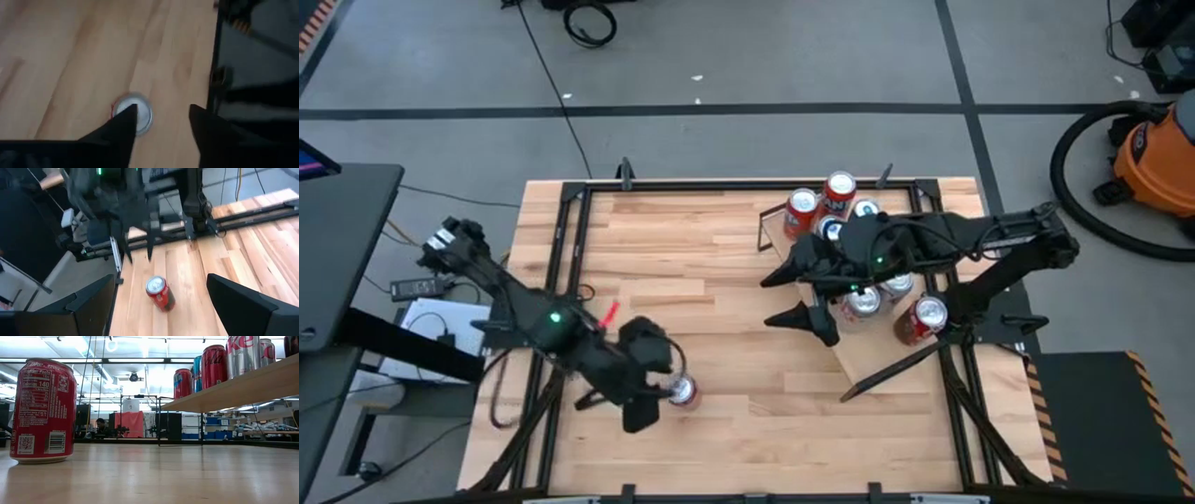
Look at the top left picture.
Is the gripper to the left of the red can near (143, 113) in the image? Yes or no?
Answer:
no
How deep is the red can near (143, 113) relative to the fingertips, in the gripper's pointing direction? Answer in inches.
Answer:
approximately 3.3 inches
